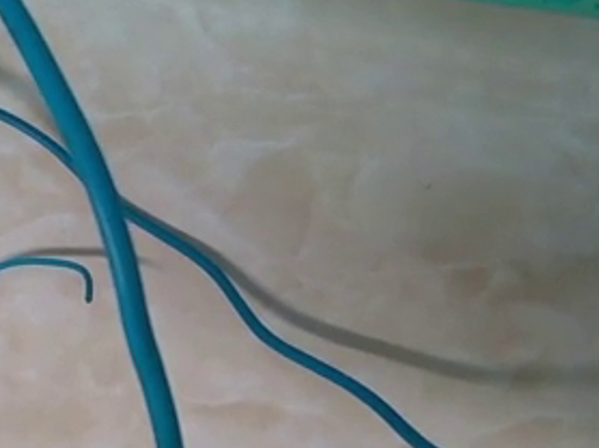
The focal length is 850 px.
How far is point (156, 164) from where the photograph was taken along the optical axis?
0.220 meters

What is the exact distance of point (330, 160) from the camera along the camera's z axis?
20.8cm

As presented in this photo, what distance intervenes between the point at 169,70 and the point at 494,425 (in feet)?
0.389

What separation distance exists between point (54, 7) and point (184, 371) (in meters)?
0.112

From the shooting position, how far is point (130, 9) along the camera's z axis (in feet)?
0.757

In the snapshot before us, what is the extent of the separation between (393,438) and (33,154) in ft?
0.400

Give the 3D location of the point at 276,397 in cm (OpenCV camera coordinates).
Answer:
(-0.6, 4.0, 20.0)

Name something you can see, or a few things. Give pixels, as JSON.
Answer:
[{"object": "blue cable", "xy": [102, 216]}]

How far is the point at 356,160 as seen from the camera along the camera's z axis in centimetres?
20.6

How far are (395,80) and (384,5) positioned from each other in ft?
0.065

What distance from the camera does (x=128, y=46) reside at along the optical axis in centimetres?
22.9

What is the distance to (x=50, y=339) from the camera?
0.218 metres

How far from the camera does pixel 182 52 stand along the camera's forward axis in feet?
0.734

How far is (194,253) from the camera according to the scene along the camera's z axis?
211 millimetres

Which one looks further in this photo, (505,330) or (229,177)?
(229,177)

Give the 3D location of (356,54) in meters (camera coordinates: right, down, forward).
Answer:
(0.013, -0.042, 0.211)

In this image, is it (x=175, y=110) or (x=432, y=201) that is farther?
(x=175, y=110)
